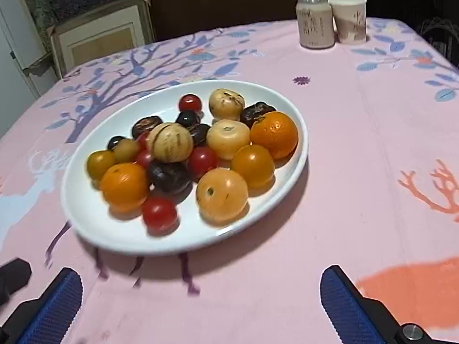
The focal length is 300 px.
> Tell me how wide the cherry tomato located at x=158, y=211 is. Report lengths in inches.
1.1 inches
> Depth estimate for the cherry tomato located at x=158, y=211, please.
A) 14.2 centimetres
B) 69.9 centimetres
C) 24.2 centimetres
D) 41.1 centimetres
C)
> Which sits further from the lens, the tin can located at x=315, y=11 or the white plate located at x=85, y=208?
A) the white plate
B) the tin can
B)
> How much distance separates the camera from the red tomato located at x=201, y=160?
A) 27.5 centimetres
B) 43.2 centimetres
A)
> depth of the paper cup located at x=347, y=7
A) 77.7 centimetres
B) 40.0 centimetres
B)
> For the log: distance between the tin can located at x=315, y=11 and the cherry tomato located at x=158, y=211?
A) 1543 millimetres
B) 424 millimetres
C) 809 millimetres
B)
